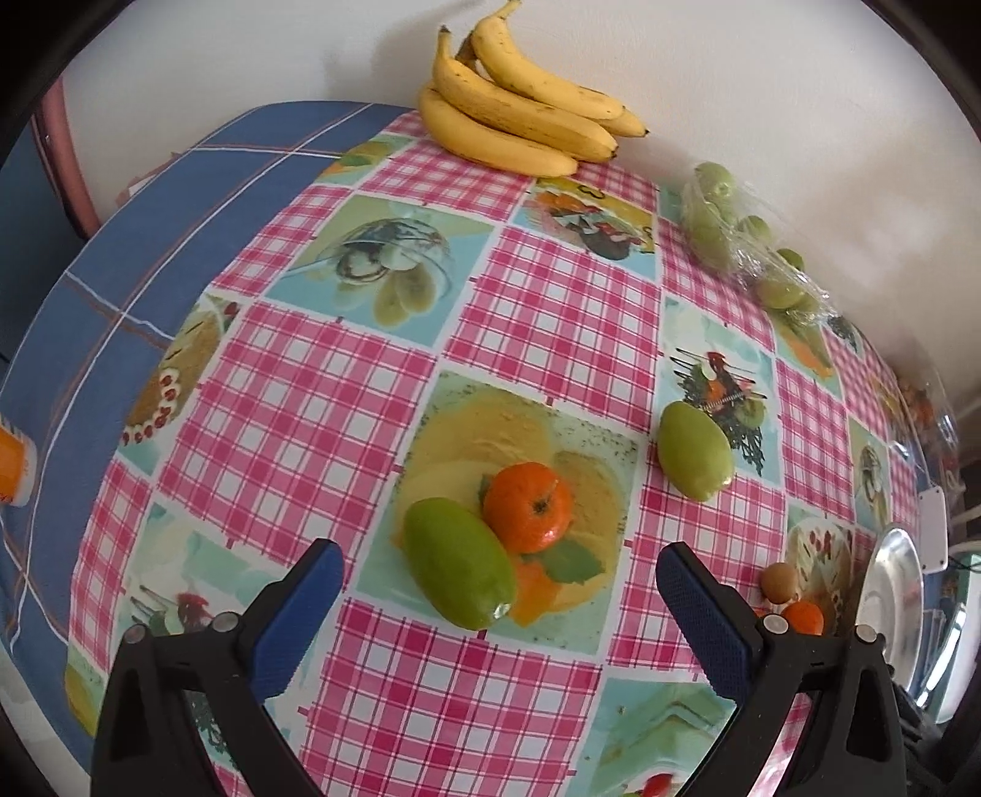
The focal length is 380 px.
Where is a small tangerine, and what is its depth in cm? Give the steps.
Pixel: (529, 507)
Opposite edges: (499, 470), (556, 541)
Span in the image = sqrt((556 - 499)^2 + (541 - 470)^2) = 91 px
Real span ≈ 3.7 cm
Distance from the camera = focal length * real span / span in the image = 380 * 3.7 / 91 = 15.5 cm
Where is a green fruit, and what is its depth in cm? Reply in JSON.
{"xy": [458, 563], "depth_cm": 12.8}
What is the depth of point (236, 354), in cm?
17.1
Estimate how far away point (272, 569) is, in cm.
13.8
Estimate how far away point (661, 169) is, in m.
0.315
